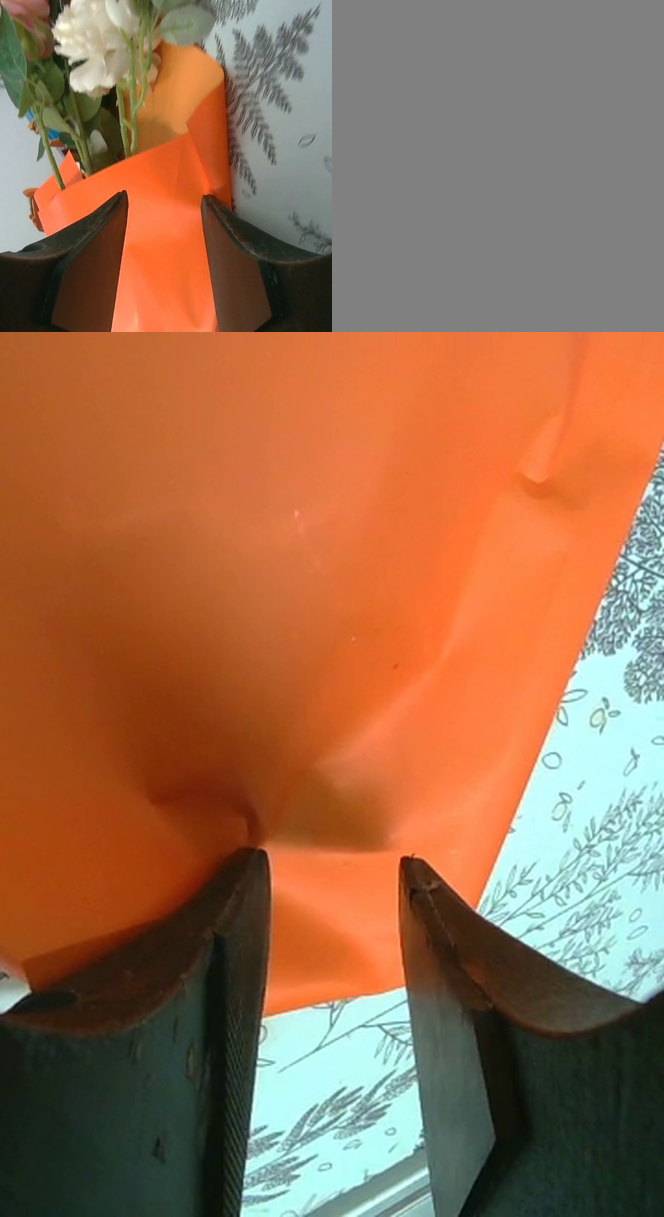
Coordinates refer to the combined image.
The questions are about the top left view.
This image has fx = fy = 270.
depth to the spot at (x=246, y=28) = 4 inches
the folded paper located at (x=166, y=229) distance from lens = 7 inches
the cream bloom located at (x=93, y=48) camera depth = 7 inches
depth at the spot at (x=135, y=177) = 7 inches
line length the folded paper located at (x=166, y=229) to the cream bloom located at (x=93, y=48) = 5 inches
